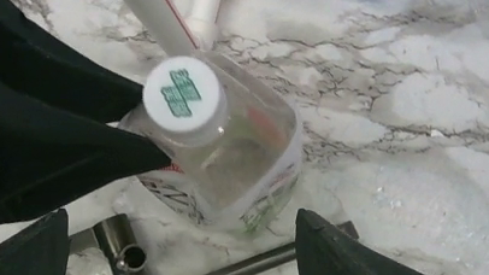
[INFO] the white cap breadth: 3.3 cm
